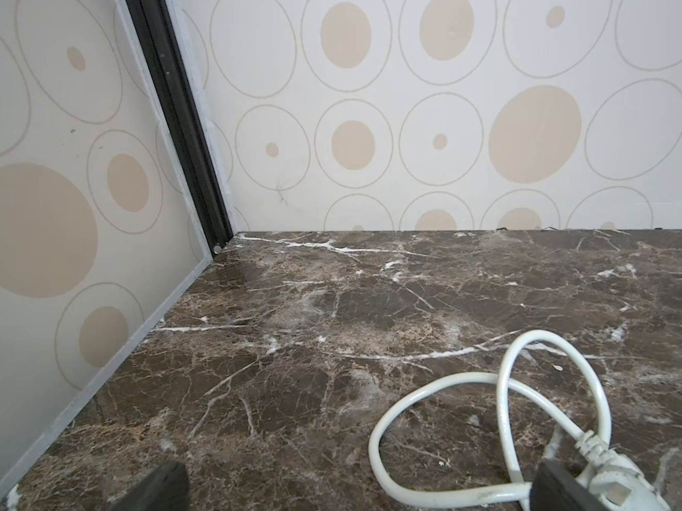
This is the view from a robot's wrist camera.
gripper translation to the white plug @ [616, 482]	Right 12.9 centimeters, down 7.4 centimeters, forward 5.0 centimeters.
